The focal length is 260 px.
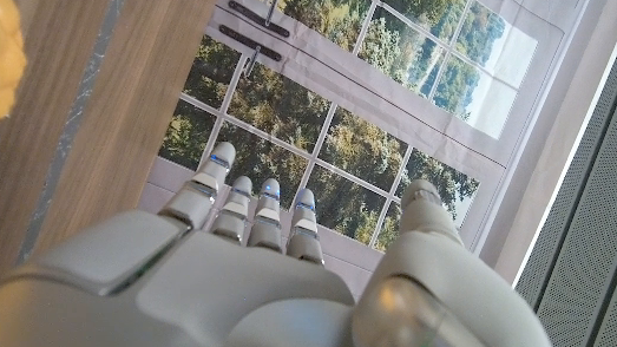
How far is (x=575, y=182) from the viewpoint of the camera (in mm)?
1171

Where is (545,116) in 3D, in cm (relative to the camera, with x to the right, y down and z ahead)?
(58.0, -12.8, 64.8)

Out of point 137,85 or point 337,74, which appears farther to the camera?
point 337,74

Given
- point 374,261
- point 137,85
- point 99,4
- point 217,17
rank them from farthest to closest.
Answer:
point 374,261 → point 217,17 → point 137,85 → point 99,4

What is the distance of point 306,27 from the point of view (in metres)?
0.532

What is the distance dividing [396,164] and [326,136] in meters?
0.173

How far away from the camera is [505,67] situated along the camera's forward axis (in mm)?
619

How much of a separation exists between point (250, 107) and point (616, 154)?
4.928 ft

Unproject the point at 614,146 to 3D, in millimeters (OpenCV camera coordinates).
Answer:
(1280, -100, 1105)

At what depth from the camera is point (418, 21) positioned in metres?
0.577

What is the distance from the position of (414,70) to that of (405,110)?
3.22 inches

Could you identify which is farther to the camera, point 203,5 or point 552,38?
point 552,38

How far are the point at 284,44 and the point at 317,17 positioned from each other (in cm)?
8.5

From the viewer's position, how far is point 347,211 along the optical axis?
0.572 metres

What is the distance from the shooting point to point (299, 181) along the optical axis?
54.7cm

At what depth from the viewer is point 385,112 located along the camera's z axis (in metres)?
0.575

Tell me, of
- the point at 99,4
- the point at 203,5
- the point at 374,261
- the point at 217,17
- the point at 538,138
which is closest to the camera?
the point at 99,4

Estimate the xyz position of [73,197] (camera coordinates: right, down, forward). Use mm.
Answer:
(-257, 25, 286)

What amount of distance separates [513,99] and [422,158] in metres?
0.260

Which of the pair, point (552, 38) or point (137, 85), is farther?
point (552, 38)

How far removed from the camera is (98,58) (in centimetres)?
25.0

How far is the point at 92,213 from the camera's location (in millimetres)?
338

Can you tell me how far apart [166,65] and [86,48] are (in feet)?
0.570
